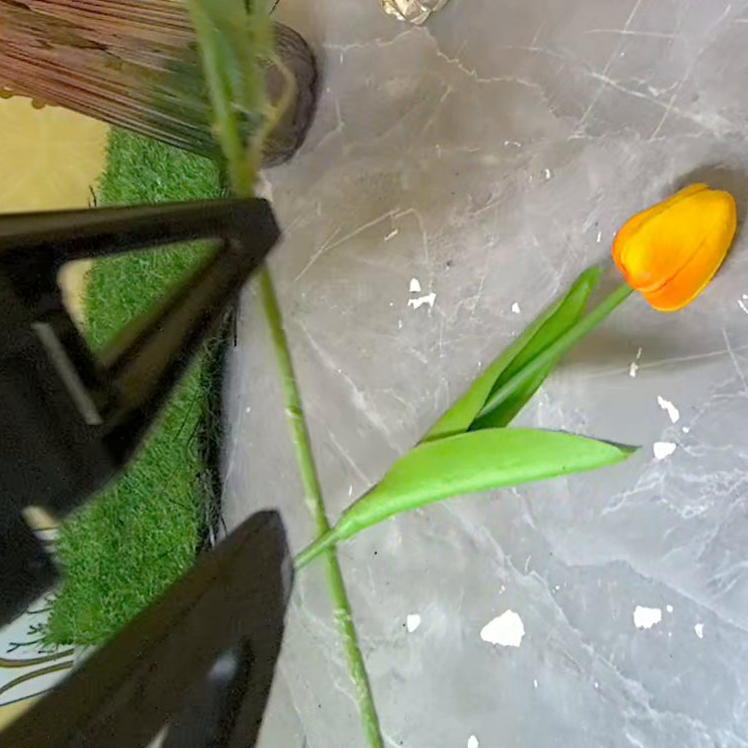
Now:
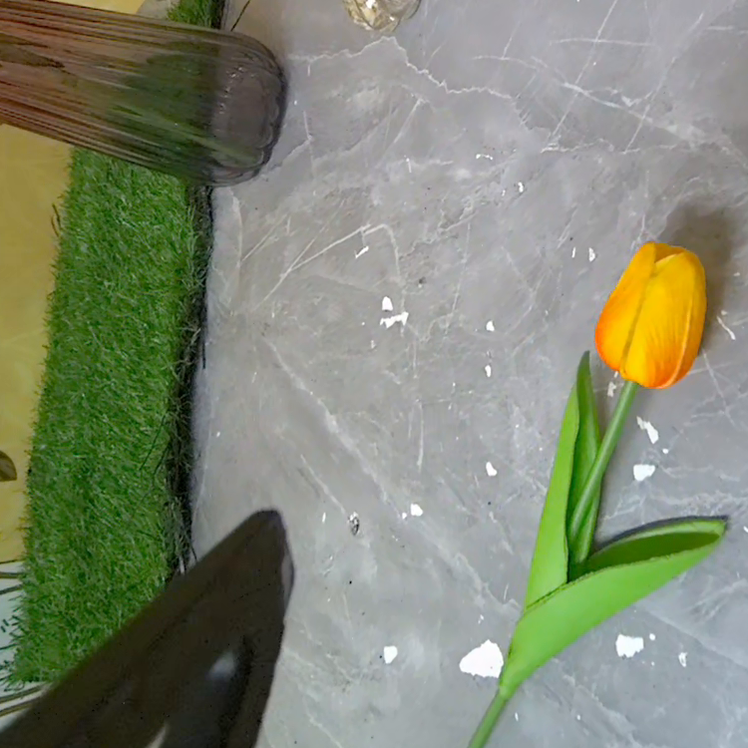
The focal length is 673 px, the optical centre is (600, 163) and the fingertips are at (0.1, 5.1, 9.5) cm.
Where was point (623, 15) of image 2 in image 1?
[651, 7]
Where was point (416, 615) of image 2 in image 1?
[439, 585]
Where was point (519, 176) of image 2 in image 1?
[546, 162]
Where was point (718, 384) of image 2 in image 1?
[738, 366]
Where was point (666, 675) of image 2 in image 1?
[683, 646]
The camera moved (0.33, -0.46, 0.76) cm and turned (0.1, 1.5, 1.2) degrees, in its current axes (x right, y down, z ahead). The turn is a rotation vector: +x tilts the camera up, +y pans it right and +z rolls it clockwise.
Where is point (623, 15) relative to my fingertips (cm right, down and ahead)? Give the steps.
Match in image 1: (651, 7)
Lens distortion: small
Corrected for the turn = (651, 7) rotated by (-0.1, -1.5, -1.2) degrees = (630, 8)
Shift in x = 630 - 623 = 7 px, too small to triangulate
Depth by eye ≈ 28.8 cm
Right of the camera ≈ 1.0 cm
Down from the camera ≈ -5.9 cm
From the fingertips = (right, down, depth) - fingertips = (1.0, -5.9, 28.8) - (0.1, 5.1, 9.5) = (0.9, -11.0, 19.3) cm
Is that point where the fingertips would close? no
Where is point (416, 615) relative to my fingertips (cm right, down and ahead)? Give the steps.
Match in image 1: (439, 585)
Lens distortion: small
Corrected for the turn = (439, 585) rotated by (-0.1, -1.5, -1.2) degrees = (429, 593)
Shift in y = 593 - 615 = -22 px
Pixels from centre = 593 - 163 = 430 px
Depth = (focal length * move down - pixels from centre * move ahead) / shift = (673 * (-0.46) - 430 * 0.76) / (-22) = (-309.58 - 326.8) / (-22) = -636.38 / (-22) = 28.9 cm
Right of the camera ≈ -8.0 cm
Down from the camera ≈ 18.1 cm
From the fingertips = (right, down, depth) - fingertips = (-8.0, 18.1, 28.9) - (0.1, 5.1, 9.5) = (-8.1, 13.0, 19.4) cm
Is that point where the fingertips would close? no
